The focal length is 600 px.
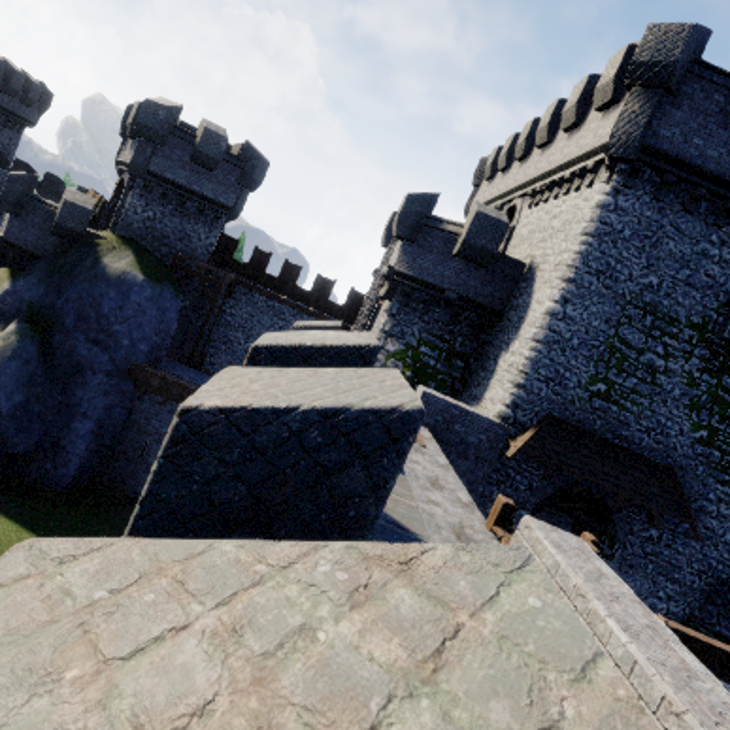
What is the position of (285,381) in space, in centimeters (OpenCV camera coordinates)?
(-53, 10, 389)

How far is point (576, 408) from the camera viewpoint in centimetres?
1978

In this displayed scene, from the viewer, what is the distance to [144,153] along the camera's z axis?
91.1 ft

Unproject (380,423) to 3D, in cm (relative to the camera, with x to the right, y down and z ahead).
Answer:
(6, 30, 326)

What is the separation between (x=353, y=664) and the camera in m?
1.10

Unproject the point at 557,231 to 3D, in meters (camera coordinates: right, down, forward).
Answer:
(6.63, -4.77, 21.60)

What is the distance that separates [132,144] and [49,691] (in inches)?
1305

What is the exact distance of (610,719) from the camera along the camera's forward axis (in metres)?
1.01

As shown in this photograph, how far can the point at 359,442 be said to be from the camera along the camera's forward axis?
3.27 m

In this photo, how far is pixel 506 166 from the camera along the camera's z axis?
1242 inches

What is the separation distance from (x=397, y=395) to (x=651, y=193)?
60.3 feet

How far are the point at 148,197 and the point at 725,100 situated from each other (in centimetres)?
2395

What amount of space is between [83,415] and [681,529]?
22968 millimetres

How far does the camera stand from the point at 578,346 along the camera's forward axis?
1947 cm

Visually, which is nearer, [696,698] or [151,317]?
[696,698]

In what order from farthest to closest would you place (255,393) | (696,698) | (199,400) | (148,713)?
1. (696,698)
2. (255,393)
3. (199,400)
4. (148,713)

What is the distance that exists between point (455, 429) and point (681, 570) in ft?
28.2

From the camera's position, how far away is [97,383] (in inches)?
1017

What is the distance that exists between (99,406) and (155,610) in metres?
27.2

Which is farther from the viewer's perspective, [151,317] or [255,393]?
[151,317]

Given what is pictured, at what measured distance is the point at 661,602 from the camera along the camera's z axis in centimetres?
2087

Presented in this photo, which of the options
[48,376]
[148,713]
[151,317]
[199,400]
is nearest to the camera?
[148,713]

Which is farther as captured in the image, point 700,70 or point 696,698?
point 700,70
